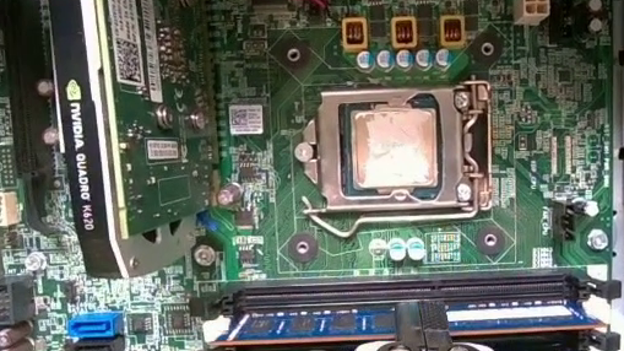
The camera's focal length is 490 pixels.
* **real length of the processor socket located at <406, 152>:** 73 mm
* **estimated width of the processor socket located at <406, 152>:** 50 mm
